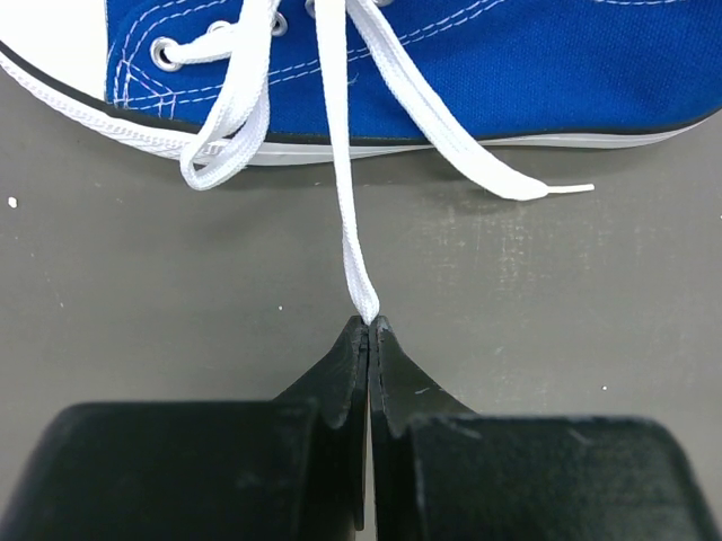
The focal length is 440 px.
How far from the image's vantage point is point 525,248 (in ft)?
0.550

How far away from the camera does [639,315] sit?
168 millimetres

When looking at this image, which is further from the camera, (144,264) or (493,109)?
(144,264)

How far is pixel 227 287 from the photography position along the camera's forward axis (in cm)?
17.4

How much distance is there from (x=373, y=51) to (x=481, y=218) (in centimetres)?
7.5

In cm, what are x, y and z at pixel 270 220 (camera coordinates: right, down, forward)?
(-3.8, -2.0, 17.1)

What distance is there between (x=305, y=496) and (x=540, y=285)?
151 mm

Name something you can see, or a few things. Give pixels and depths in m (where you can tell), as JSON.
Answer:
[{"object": "white lace", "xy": [344, 203]}, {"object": "shoe", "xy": [474, 68], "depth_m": 0.131}]

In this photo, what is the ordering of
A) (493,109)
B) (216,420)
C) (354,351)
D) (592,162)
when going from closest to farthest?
(216,420)
(354,351)
(493,109)
(592,162)

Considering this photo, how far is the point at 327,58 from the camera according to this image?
11.5cm

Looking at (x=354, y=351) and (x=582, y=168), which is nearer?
(x=354, y=351)

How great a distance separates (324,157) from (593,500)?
13.5 cm

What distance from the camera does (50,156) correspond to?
173mm

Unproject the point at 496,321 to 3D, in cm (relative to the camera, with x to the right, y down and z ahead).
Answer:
(5.0, 2.0, 17.0)

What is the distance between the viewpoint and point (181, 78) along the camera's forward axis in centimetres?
13.4

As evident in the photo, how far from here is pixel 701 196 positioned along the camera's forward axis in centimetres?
16.3

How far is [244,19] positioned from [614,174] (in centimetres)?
13.8

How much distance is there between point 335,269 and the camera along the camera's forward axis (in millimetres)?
171
